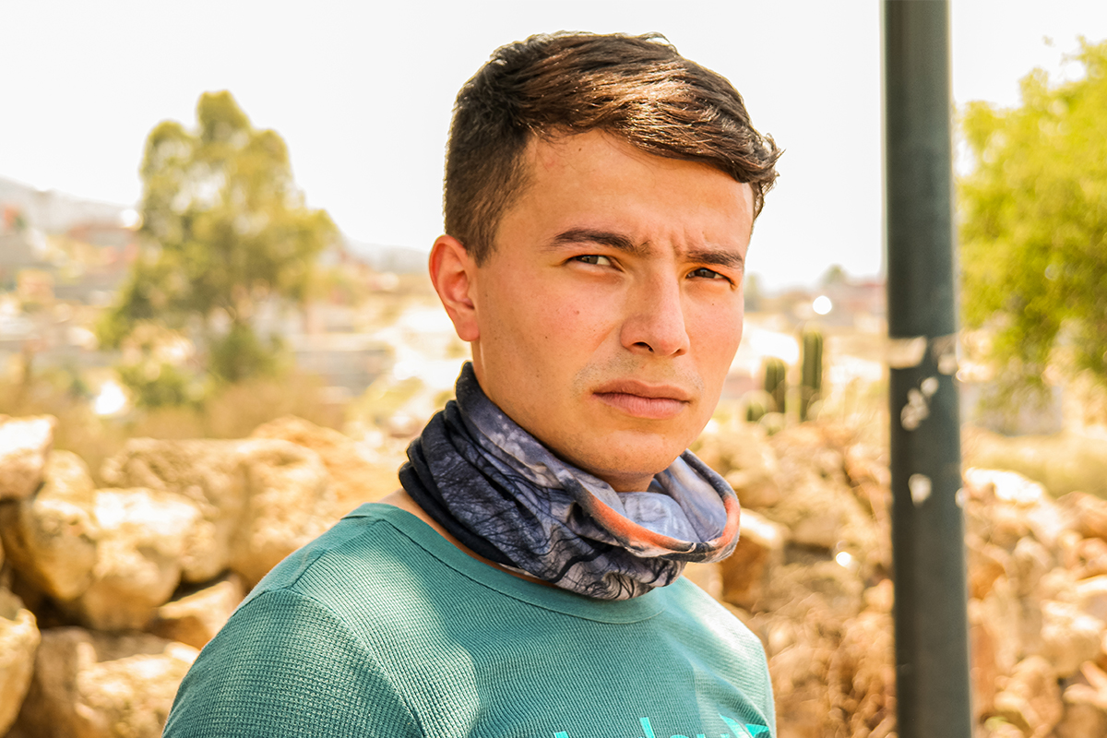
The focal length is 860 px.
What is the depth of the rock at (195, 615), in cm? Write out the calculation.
Edges: (146, 630), (244, 584)
Actual span ≈ 34.7 cm
Apparent span = sqrt((244 - 146)^2 + (630 - 584)^2) = 108 px
Depth = focal length * actual span / apparent span = 860 * 34.7 / 108 = 276.3 cm
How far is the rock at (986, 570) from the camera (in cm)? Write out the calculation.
Edges: (979, 538), (979, 598)
Actual span ≈ 33.4 cm
Apparent span = 598 - 538 = 60 px
Depth = focal length * actual span / apparent span = 860 * 33.4 / 60 = 478.7 cm
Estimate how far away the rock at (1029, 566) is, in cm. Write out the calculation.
Edges: (1027, 536), (1027, 594)
Actual span ≈ 35.3 cm
Apparent span = 594 - 536 = 58 px
Depth = focal length * actual span / apparent span = 860 * 35.3 / 58 = 523.4 cm
